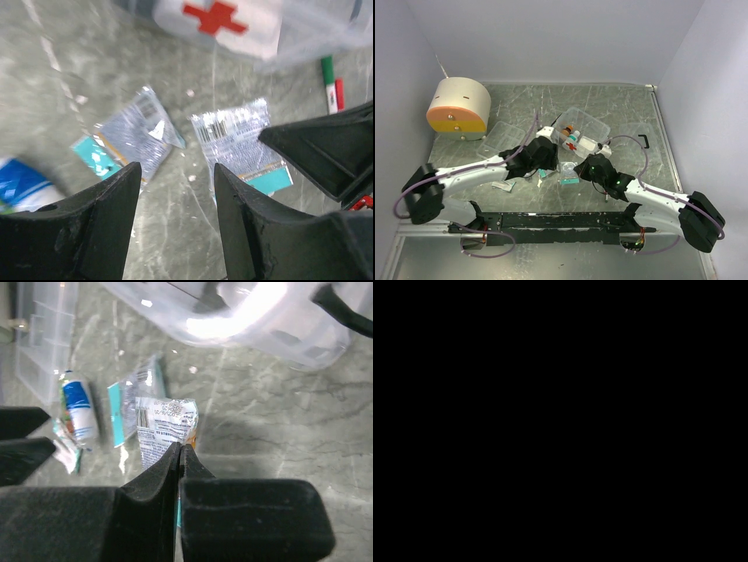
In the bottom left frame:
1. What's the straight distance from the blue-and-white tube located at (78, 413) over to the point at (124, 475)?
Roughly 3.9 in.
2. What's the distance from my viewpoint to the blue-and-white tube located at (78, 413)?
Estimated at 11.7 in.
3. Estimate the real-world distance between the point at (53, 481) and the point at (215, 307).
Just about 17.1 in.
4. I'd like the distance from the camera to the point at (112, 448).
11.9 in from the camera.
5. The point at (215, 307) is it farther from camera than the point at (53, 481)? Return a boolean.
False
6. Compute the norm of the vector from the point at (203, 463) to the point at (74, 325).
Approximately 11.2 in.
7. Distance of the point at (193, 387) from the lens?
It's roughly 8.4 in from the lens.
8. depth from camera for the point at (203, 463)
I'd estimate 8.4 in.
